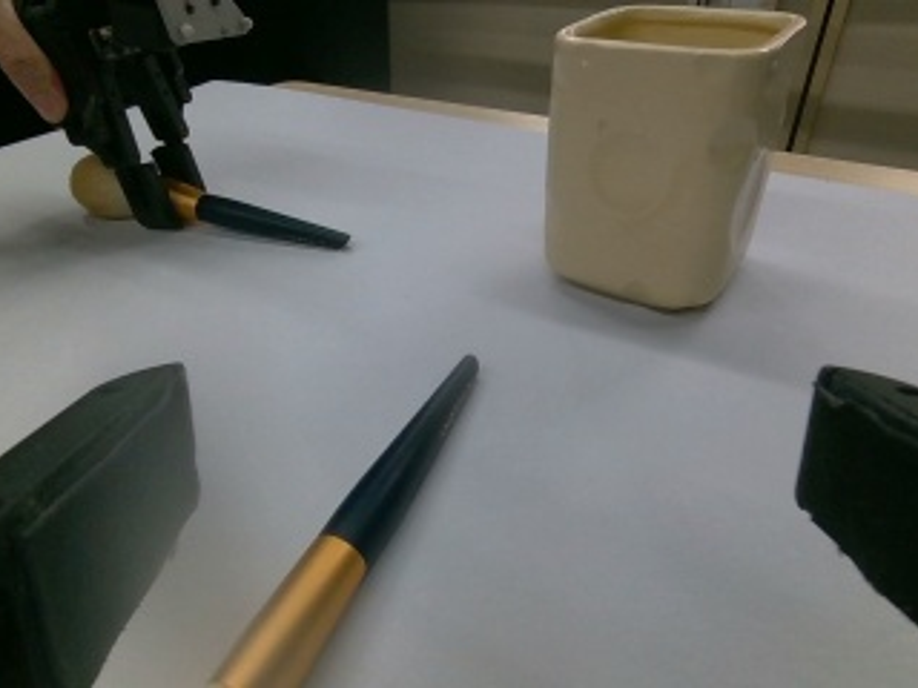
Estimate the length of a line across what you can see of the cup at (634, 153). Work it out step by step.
Physical span: about 8.7 cm
Endpoints: (547, 148), (768, 163)
Span in the image = sqrt((768 - 547)^2 + (163 - 148)^2) = 222 px
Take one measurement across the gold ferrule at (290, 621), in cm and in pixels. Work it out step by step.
Physical span: about 1.7 cm
Endpoints: (267, 605), (323, 645)
Span in the image = sqrt((323 - 267)^2 + (645 - 605)^2) = 69 px
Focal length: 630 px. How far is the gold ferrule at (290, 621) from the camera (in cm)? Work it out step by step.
Distance from the camera = focal length * physical span / span in the image = 630 * 1.7 / 69 = 15.5 cm
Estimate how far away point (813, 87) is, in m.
1.270
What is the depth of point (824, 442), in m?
0.084
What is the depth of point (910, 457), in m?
0.071
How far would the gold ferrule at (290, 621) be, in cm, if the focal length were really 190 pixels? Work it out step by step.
Distance from the camera = focal length * physical span / span in the image = 190 * 1.7 / 69 = 4.7 cm
